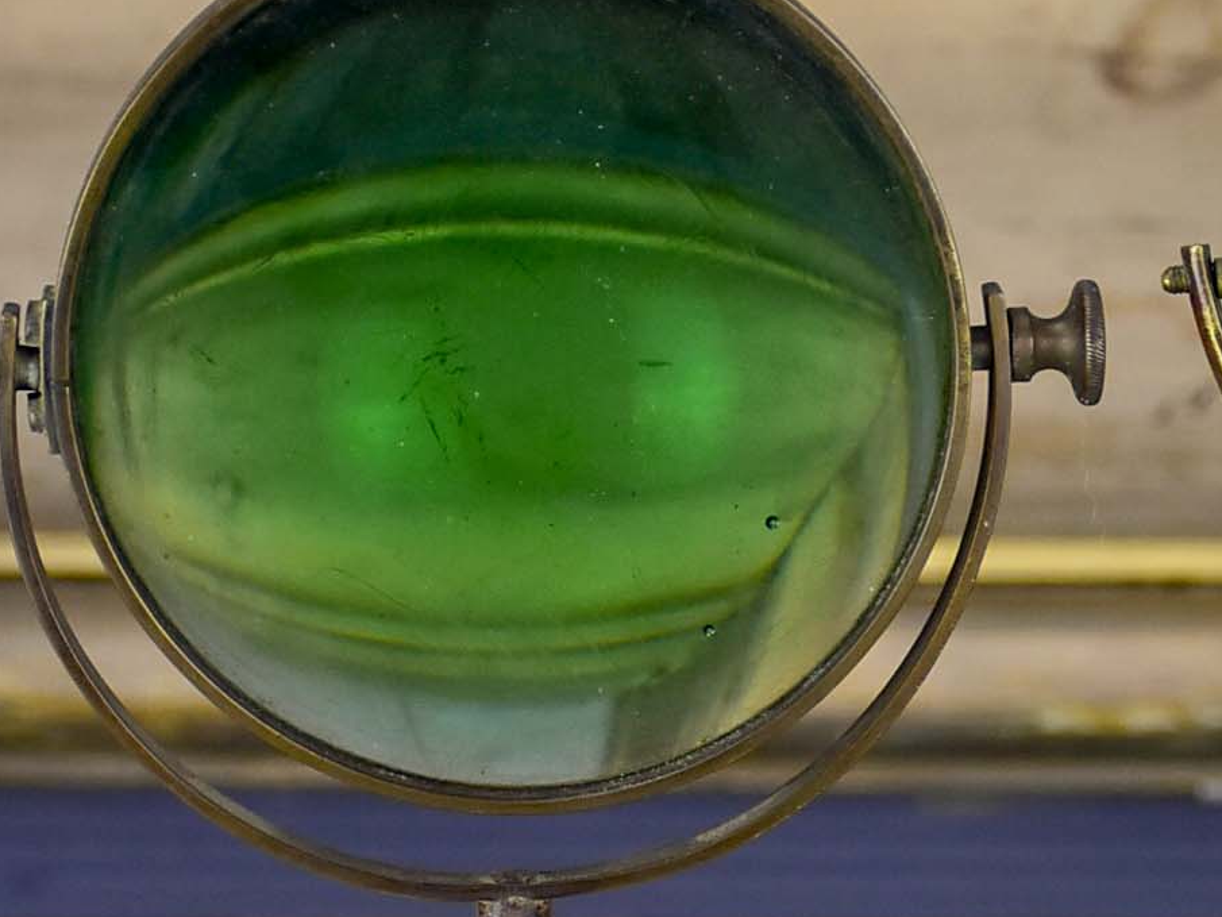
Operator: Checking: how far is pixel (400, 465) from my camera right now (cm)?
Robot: Around 75.4 cm.
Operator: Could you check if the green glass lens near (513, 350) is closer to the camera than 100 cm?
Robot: Yes.
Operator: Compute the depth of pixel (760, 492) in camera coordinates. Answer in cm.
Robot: Around 76.4 cm.
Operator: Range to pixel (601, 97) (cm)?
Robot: Around 75.0 cm.
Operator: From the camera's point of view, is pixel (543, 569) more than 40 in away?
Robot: No.
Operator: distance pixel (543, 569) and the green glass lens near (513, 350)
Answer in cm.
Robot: Around 2.8 cm.
